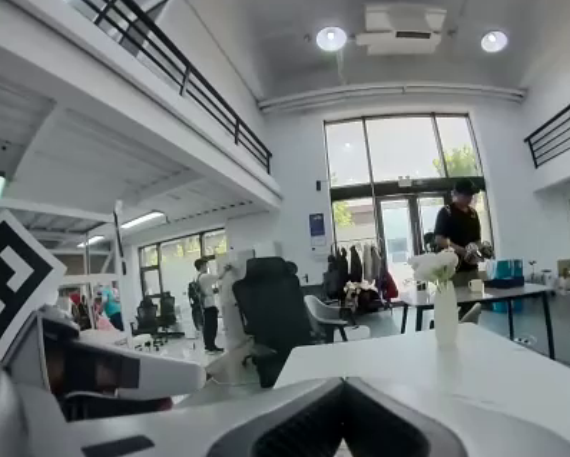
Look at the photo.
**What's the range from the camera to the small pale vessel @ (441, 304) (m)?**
0.479 m

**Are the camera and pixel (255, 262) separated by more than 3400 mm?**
no

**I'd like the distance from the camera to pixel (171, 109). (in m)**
2.026 m

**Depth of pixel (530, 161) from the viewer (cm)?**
288.7 cm

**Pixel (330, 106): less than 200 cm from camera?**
no

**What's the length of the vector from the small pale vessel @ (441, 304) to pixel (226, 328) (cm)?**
436.0 cm

